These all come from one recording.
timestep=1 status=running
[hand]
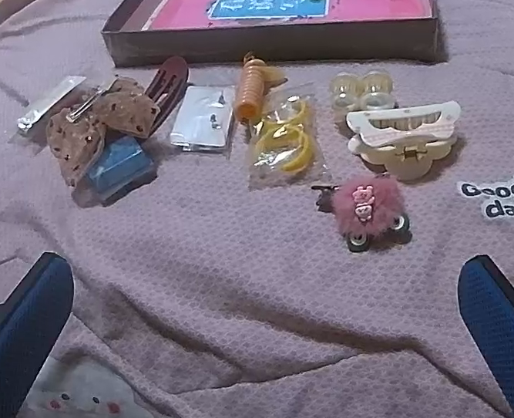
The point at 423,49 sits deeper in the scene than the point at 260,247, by 3.5 in.
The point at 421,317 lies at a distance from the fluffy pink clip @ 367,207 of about 2.6 in.
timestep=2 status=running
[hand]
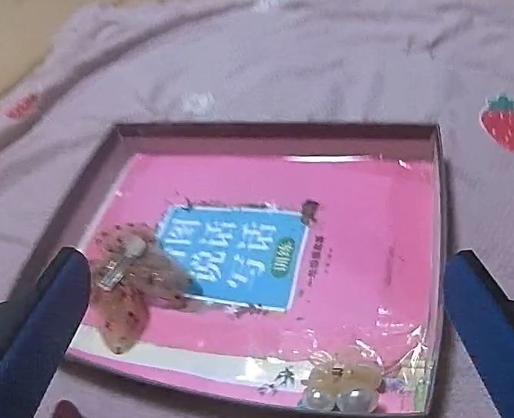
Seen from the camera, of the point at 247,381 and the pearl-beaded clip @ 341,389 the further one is the point at 247,381.
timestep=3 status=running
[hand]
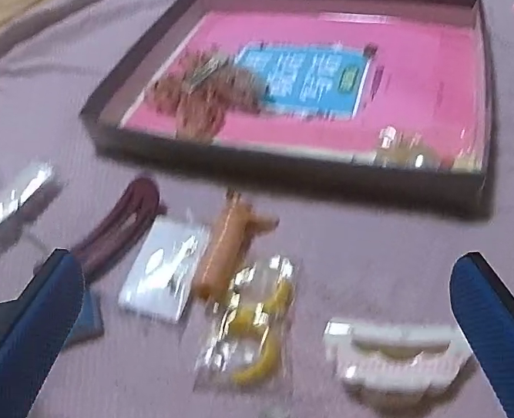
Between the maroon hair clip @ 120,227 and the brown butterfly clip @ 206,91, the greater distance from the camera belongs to the brown butterfly clip.
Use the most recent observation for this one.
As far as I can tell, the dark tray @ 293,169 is 12.0 in from the camera.
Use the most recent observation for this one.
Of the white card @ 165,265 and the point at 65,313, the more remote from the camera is the white card @ 165,265.
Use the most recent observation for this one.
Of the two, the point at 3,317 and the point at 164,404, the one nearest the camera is the point at 3,317.
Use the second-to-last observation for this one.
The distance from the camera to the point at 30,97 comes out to 21.7 in.
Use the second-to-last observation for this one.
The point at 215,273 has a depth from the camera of 13.9 in.
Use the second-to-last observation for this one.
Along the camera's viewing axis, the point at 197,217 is 15.6 in out.
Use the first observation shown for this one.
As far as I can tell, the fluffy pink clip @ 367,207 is 9.9 in from the camera.
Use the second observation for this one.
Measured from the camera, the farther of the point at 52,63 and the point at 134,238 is the point at 52,63.
